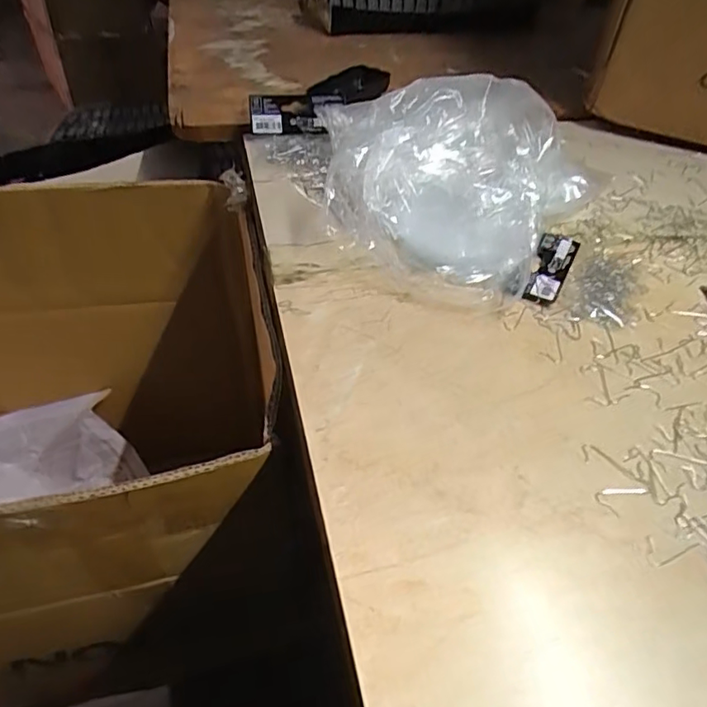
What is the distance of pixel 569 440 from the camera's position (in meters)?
0.352

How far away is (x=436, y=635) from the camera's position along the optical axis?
0.267 metres

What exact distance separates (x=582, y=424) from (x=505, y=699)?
0.173 meters

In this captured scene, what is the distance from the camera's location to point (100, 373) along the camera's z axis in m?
0.743

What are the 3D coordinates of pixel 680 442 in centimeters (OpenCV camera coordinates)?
(20.3, 5.5, 35.6)

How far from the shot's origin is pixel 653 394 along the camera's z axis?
38.3 centimetres

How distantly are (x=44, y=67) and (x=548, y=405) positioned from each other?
221.7 centimetres

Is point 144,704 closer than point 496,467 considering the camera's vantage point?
No

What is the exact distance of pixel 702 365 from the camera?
1.329ft

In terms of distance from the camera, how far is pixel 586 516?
12.46 inches

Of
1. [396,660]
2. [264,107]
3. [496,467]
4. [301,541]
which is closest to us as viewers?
[396,660]

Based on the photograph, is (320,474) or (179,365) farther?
(179,365)

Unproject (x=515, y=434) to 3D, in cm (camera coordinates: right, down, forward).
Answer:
(10.1, 5.0, 35.5)

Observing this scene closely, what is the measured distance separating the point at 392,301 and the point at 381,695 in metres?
0.268

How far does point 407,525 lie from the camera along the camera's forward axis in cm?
30.7

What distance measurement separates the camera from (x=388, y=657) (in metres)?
0.259

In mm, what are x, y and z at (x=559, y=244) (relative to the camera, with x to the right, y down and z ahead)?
(180, -95, 498)

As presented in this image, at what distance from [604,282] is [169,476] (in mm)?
359

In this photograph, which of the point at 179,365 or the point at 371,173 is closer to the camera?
the point at 371,173

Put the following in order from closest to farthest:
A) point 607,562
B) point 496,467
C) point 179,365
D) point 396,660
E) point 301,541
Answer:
point 396,660 < point 607,562 < point 496,467 < point 301,541 < point 179,365

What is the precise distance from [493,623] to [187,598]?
0.330m

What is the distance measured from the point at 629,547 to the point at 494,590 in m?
0.083

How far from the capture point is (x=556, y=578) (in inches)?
11.46
